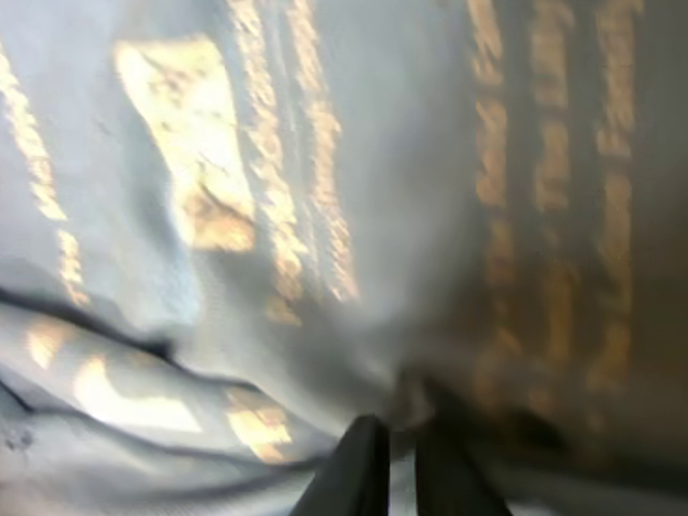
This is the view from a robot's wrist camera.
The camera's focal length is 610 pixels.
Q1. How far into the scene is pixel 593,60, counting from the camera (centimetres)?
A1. About 7.5 cm.

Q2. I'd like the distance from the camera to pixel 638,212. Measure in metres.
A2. About 0.079 m.

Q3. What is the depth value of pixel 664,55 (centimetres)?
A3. About 7.1 cm.

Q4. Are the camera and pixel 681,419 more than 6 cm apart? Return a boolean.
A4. True

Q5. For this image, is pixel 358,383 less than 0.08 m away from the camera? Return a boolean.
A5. False

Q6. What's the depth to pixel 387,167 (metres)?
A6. About 0.097 m.

